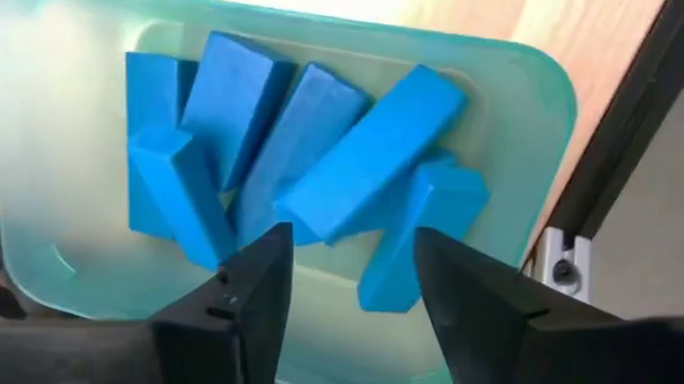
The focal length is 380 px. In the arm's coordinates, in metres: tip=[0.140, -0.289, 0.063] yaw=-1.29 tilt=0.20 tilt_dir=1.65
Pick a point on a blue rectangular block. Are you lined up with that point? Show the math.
Blue rectangular block: pixel (382, 144)
Where the gripper would land: (364, 198)
Error right in the picture ≈ 0.006 m
Error up in the picture ≈ 0.021 m
Picture right, in the arm's axes = (cos(yaw), sin(yaw)) = (cos(-1.29), sin(-1.29)) = (0.277, -0.961)
Picture up, in the arm's axes = (-sin(yaw), cos(yaw)) = (0.961, 0.277)
Move = error right * picture right + error up * picture up = 0.006 * (0.277, -0.961) + 0.021 * (0.961, 0.277) = (0.022, 0.000) m
New position = tip + move = (0.140, -0.289) + (0.022, 0.000) = (0.162, -0.289) m
Distance to move = sqrt(0.022^2 + 0.000^2) = 0.022 m
Lined up (within 0.02 m)? 0.022 >= 0.02, so no
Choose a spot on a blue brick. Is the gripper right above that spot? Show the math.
Blue brick: pixel (326, 105)
Where the gripper would land: (364, 198)
Error right in the picture ≈ -0.017 m
Error up in the picture ≈ 0.034 m
Picture right, in the arm's axes = (cos(yaw), sin(yaw)) = (cos(-1.29), sin(-1.29)) = (0.277, -0.961)
Picture up, in the arm's axes = (-sin(yaw), cos(yaw)) = (0.961, 0.277)
Move = error right * picture right + error up * picture up = -0.017 * (0.277, -0.961) + 0.034 * (0.961, 0.277) = (0.028, 0.026) m
New position = tip + move = (0.140, -0.289) + (0.028, 0.026) = (0.168, -0.263) m
Distance to move = sqrt(0.028^2 + 0.026^2) = 0.038 m
Lined up (within 0.02 m)? 0.038 >= 0.02, so no
